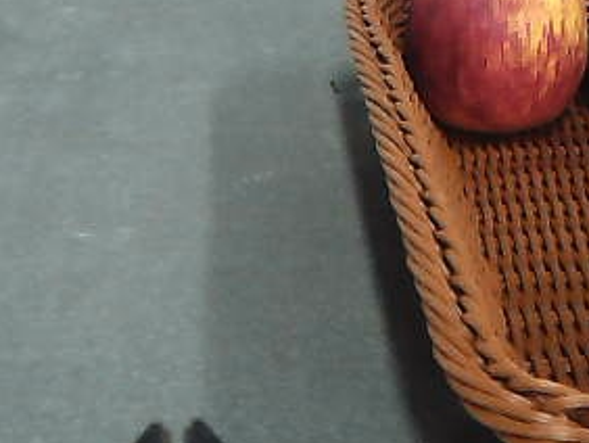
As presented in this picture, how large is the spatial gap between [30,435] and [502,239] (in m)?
0.18

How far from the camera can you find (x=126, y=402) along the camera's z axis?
0.960 feet

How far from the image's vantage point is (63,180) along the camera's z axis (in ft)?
1.33

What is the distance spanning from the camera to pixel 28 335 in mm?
318

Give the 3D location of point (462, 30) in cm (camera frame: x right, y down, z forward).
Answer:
(6.4, -7.3, 37.5)

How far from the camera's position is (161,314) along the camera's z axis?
0.33 m

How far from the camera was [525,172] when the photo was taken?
0.39 meters

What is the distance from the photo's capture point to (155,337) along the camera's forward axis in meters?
0.32

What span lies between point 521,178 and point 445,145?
33mm

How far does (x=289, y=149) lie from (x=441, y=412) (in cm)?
16.9

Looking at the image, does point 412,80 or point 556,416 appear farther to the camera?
point 412,80

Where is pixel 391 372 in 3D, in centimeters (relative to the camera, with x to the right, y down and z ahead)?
(3.0, 4.8, 30.5)

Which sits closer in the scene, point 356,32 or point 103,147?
point 356,32

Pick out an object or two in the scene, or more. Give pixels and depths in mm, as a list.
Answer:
- basket (477, 329): 227 mm

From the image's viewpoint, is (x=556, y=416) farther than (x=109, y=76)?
No

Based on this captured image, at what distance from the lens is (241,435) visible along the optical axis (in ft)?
0.92

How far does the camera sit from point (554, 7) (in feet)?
1.23
